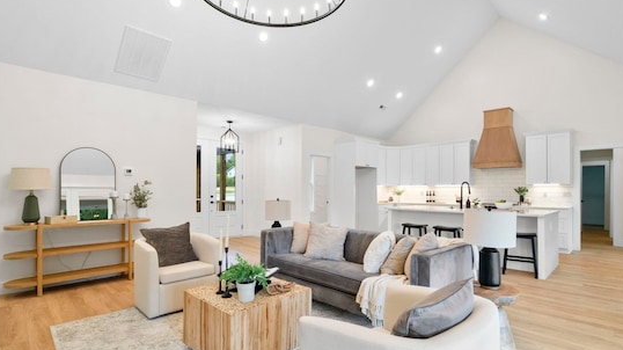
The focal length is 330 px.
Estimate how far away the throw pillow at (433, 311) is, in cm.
130.6
